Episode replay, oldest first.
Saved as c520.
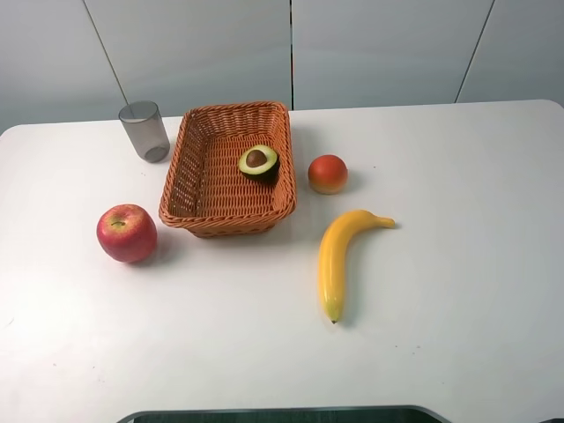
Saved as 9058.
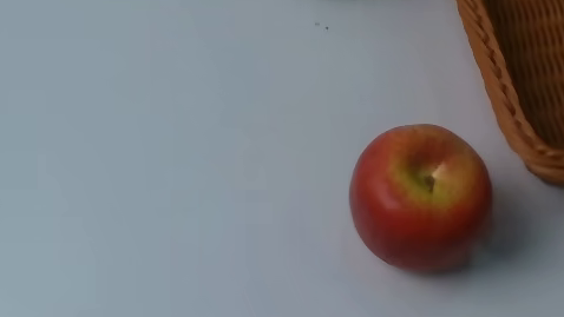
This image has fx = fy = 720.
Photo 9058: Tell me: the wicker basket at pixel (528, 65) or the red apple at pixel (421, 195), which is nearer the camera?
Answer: the red apple
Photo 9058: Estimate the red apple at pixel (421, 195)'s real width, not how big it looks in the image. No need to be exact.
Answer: about 8cm
